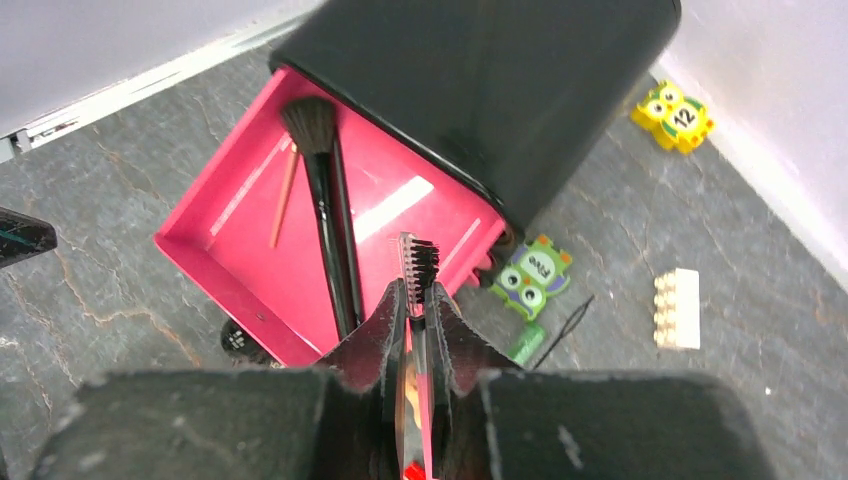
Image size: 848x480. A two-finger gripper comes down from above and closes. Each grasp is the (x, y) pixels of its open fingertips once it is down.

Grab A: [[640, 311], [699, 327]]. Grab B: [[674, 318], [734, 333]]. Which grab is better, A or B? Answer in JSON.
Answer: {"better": "A", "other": "finger_hits_object"}

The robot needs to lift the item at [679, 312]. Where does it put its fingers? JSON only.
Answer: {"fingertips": [[638, 295], [701, 311]]}

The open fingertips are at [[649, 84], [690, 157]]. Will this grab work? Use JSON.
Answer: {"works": true}

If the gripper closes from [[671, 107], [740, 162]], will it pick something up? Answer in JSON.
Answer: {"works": false, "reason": "finger_hits_object"}

